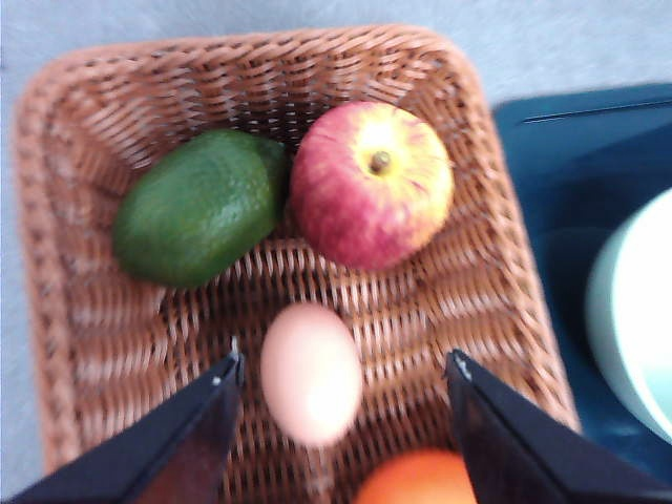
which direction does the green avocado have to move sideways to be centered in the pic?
right

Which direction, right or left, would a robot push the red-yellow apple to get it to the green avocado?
left

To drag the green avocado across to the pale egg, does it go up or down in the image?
down

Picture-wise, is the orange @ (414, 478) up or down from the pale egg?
down

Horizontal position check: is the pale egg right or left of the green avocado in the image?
right

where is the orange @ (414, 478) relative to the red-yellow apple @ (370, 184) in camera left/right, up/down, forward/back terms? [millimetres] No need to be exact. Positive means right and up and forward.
18, -117, 7

